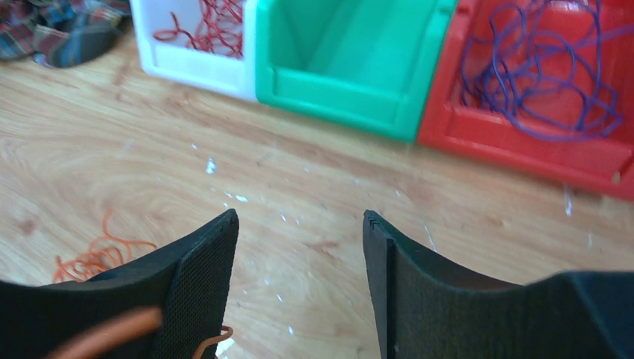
### How far ahead, along the approach direction, is the plaid cloth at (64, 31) from the gripper fingers? Measure in centimetres.
27.2 cm

### What lateral correction lines the TCP up with the plaid cloth? Measure in centimetres.
Left: 27.4 cm

### Within 3.2 cm, is the end effector aimed at the white bin at (220, 74)? True or false?
False

### Looking down from my wrist, is the green bin at (348, 51) off to my left? True or false?
False

### What advance is still needed to bring the fingertips level with the green bin at (348, 51)? Measure in centimetres.
18.3 cm

